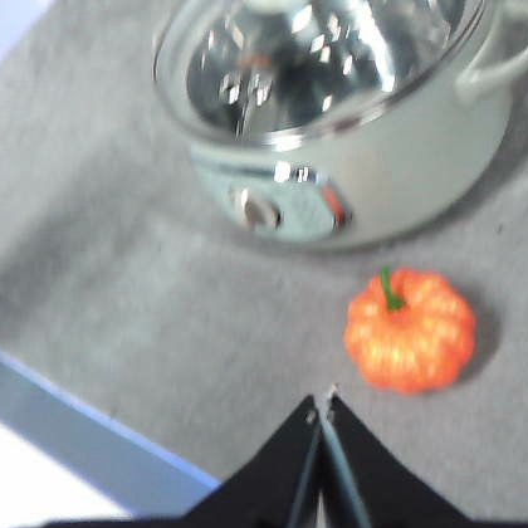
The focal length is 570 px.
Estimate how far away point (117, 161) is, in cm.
60.5
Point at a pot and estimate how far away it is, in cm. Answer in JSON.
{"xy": [362, 138], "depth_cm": 33.2}
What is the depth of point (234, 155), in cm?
35.2
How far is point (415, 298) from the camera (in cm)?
35.1
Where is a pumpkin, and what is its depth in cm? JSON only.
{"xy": [410, 332], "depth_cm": 34.1}
